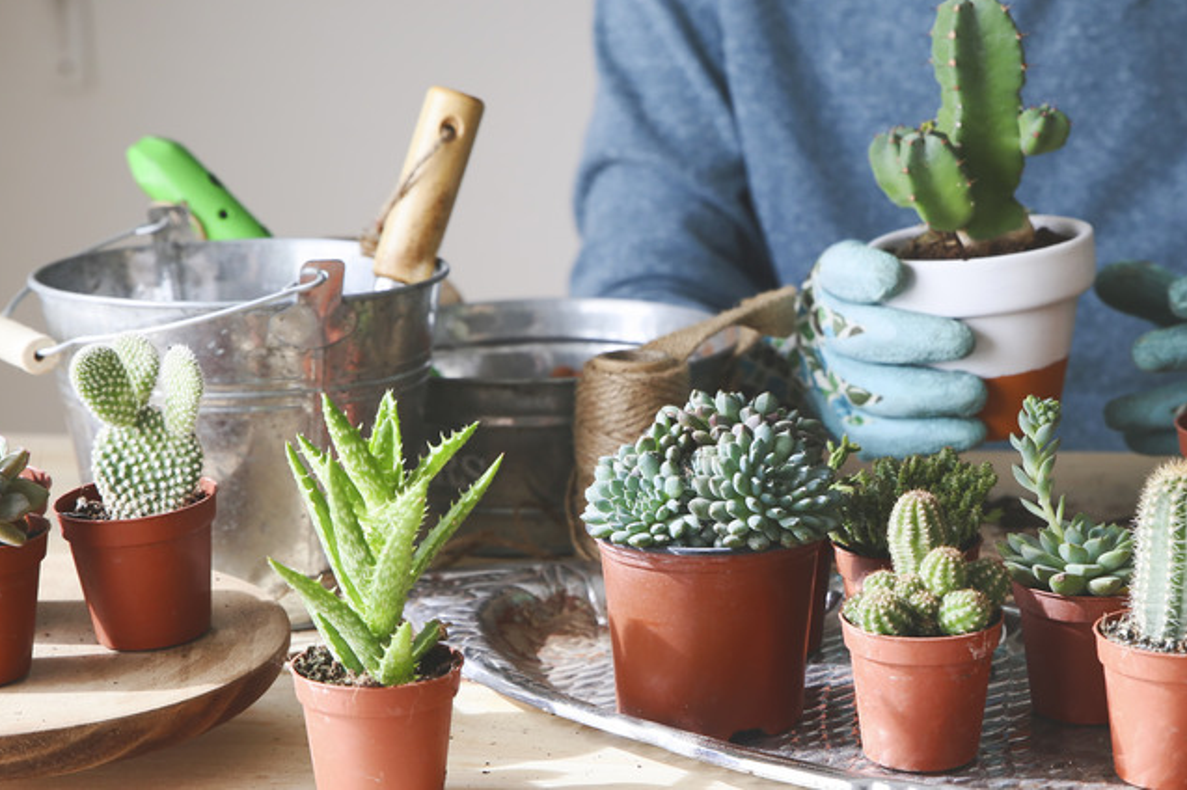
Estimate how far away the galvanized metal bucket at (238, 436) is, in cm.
83.6
